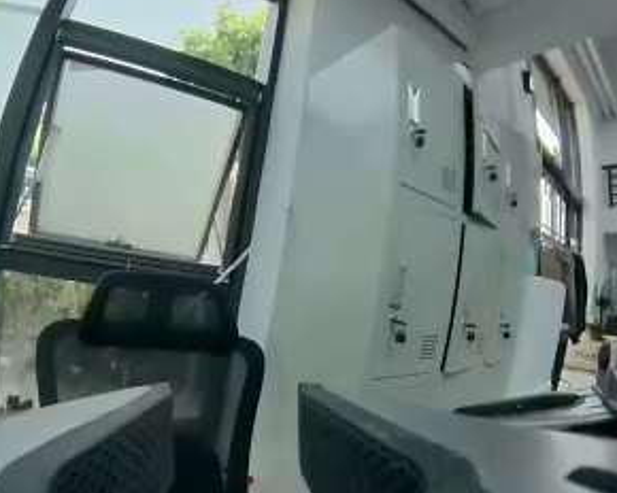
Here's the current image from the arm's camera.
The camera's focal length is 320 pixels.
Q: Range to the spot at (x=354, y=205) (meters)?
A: About 0.815 meters
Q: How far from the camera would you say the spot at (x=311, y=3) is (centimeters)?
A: About 117.1 centimeters
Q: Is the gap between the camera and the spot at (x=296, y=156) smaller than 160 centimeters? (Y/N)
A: Y
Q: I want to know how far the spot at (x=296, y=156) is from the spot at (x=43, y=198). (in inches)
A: About 39.5 inches
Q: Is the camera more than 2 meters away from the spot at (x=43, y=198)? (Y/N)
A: N
